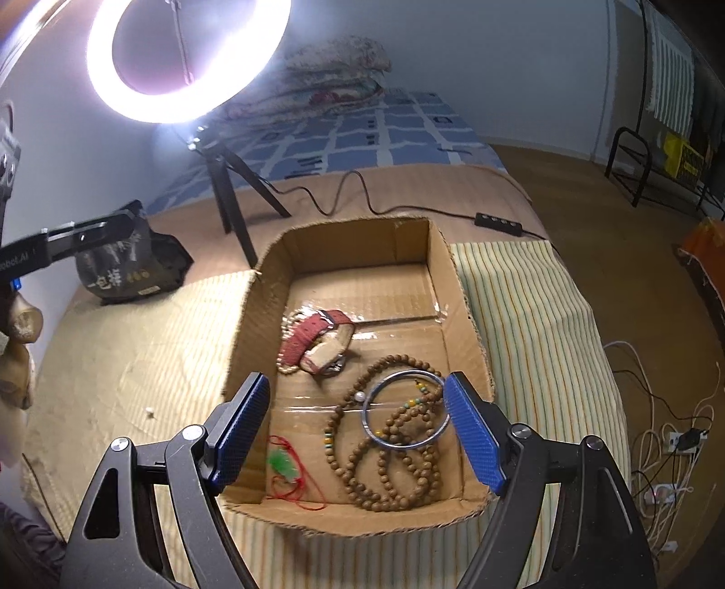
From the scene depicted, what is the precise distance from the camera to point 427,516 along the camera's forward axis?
0.127 m

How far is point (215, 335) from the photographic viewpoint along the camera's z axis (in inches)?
11.19

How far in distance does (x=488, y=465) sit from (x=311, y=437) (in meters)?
0.164

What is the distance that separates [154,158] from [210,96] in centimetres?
71.6

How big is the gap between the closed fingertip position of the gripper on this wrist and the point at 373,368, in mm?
105

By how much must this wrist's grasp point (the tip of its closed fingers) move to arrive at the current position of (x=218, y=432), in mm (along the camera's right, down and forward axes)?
(-44, 4, -57)

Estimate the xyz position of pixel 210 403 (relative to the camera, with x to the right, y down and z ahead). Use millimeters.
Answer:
(-143, 99, 232)

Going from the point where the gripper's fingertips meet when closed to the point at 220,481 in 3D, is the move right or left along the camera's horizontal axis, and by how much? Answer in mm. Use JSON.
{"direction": "left", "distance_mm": 39}

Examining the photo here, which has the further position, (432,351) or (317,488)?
(432,351)

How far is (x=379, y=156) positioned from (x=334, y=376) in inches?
19.67

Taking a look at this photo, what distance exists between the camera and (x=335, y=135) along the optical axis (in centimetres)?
69.6

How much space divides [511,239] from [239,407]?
359 millimetres

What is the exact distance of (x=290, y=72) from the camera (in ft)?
2.400

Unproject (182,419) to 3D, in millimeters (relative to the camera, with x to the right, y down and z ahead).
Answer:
(-175, 119, 223)

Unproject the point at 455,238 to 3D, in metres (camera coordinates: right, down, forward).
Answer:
(0.125, -0.080, 0.332)

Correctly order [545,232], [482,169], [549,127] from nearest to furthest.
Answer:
[545,232] < [482,169] < [549,127]

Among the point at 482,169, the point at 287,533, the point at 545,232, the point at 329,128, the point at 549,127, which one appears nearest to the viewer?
the point at 287,533

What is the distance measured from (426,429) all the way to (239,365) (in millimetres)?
147

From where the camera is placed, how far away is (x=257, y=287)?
244 millimetres

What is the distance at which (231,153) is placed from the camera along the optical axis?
298mm

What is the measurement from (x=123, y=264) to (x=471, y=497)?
0.492 metres

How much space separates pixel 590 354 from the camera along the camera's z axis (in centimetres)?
20.6

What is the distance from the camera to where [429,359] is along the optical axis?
0.760 feet

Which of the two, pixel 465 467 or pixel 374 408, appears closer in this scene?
pixel 465 467

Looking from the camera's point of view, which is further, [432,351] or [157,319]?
[157,319]

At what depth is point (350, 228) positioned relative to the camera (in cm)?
27.6

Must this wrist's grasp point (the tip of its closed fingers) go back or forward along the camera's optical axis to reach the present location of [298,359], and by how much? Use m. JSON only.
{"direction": "forward", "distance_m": 0.073}
